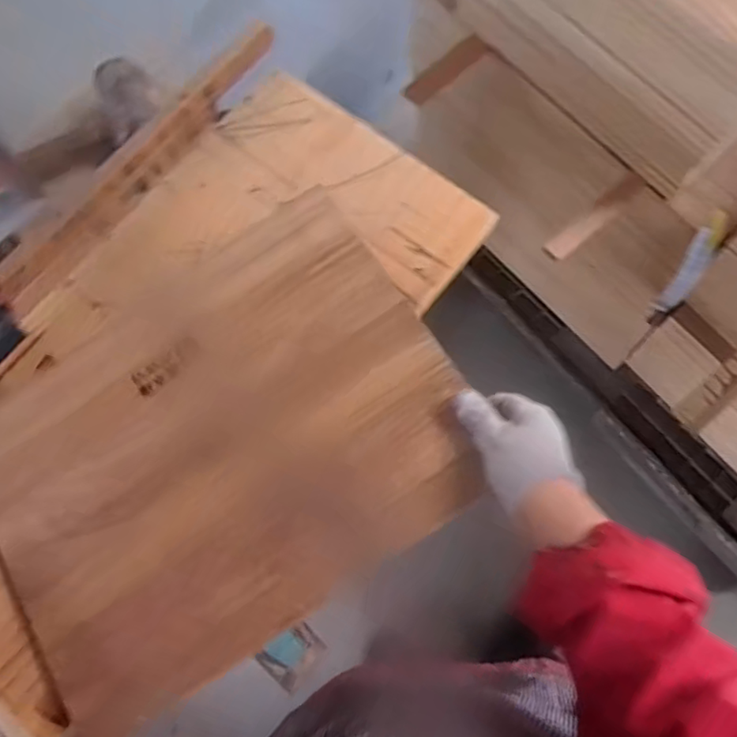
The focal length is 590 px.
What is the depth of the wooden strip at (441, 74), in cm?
88.6
